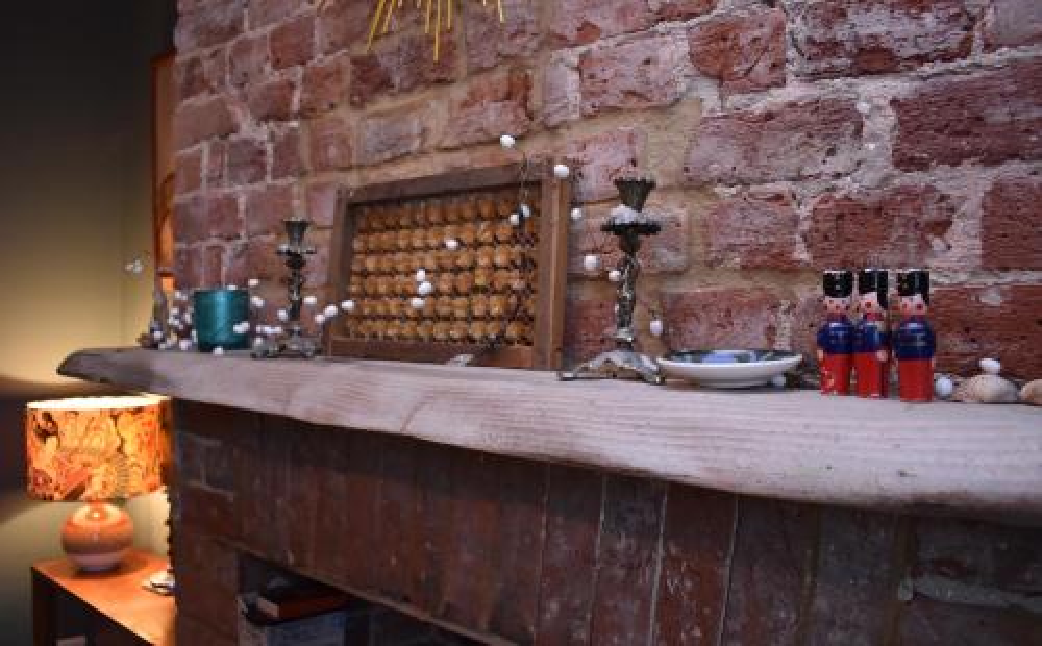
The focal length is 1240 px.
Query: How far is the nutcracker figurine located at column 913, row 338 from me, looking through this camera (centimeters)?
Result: 97.8
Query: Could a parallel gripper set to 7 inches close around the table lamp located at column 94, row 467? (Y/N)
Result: N
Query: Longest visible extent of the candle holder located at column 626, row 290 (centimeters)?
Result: 18.3
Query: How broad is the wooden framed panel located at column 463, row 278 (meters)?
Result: 0.265
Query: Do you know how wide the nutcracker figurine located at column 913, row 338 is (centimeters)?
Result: 3.0
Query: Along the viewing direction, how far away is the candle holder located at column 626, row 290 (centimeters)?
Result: 116.5
